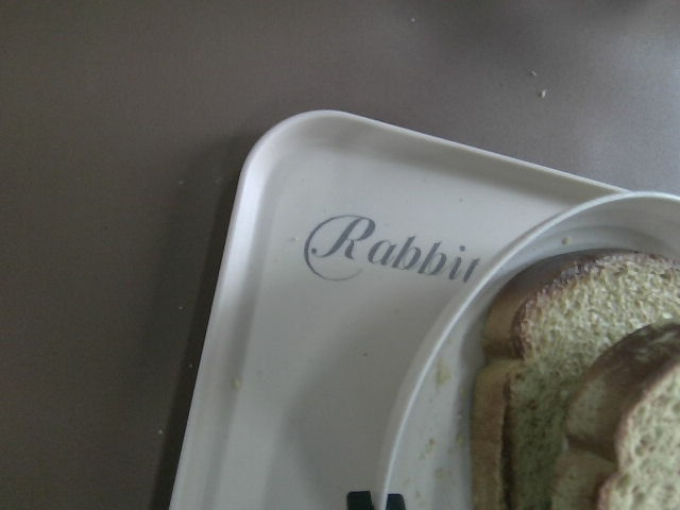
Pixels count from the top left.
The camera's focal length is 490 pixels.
additional distance the point at (357,237) beyond the point at (532,323) ... 41 millimetres
deeper object, the point at (120,250) vs the point at (429,238) ... the point at (429,238)
lens-to-point at (271,132) distance ... 185 millimetres
the point at (251,310) camera range ... 186 millimetres
the point at (251,310) distance from the point at (357,237) ... 51 millimetres
